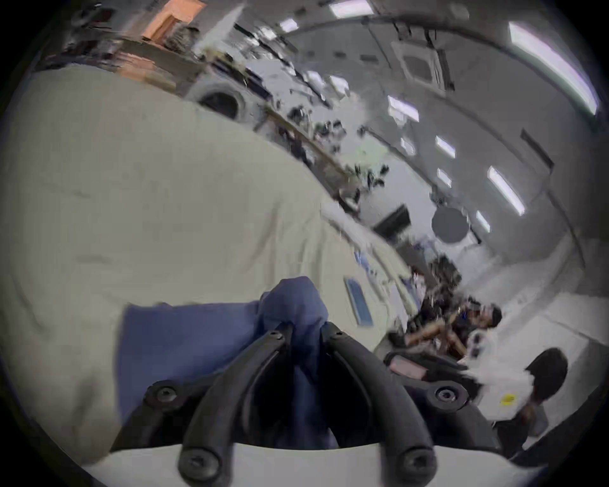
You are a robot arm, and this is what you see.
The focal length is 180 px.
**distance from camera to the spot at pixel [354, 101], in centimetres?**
Approximately 511.3 centimetres.

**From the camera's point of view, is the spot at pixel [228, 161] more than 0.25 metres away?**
Yes.

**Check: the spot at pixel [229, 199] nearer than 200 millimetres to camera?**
No.

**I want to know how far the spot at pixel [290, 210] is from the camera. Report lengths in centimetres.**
Approximately 52.1 centimetres.

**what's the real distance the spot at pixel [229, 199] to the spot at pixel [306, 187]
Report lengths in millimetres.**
Approximately 528 millimetres.

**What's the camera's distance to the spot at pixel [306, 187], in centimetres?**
Approximately 81.7 centimetres.

